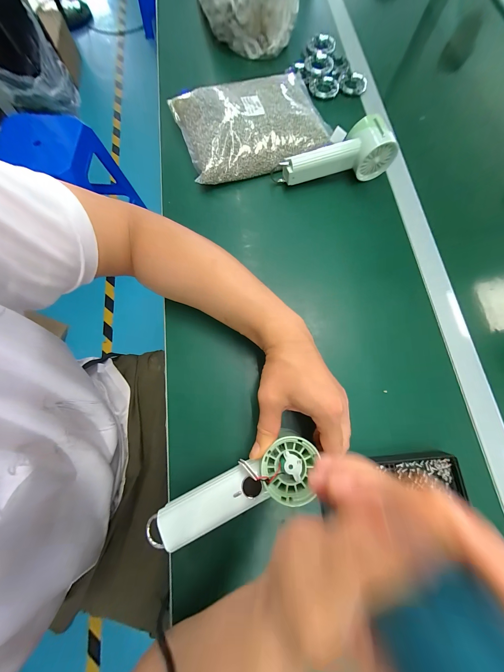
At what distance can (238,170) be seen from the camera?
37.2cm

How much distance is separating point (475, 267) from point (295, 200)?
1.666 metres

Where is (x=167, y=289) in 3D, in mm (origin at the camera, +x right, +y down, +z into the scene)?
(-108, -59, 290)

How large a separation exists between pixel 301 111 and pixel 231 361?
1.436 ft

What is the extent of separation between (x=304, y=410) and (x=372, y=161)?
0.405 metres

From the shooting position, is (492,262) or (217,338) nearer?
(217,338)

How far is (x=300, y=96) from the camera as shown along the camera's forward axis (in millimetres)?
417

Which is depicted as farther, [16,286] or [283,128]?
[283,128]

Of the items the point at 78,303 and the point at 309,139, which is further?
the point at 78,303

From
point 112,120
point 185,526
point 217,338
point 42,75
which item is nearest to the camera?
point 185,526

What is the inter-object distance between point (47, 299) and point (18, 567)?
0.248 meters

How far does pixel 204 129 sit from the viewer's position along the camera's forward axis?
14.39 inches

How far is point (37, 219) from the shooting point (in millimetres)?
192

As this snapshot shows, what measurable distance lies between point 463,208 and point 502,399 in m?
1.007

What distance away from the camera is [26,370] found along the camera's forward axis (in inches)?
8.38

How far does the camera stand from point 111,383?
0.420 metres

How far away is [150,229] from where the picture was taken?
262 millimetres

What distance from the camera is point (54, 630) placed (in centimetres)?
32.7

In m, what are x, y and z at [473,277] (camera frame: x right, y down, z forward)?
(1.415, -0.375, 1.445)

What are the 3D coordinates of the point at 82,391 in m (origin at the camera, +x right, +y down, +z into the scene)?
(-0.201, 0.067, 0.269)

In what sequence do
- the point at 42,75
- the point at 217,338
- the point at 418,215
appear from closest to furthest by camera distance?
the point at 217,338, the point at 418,215, the point at 42,75

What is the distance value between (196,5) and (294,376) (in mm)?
813

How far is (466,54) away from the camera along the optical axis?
1.538 m
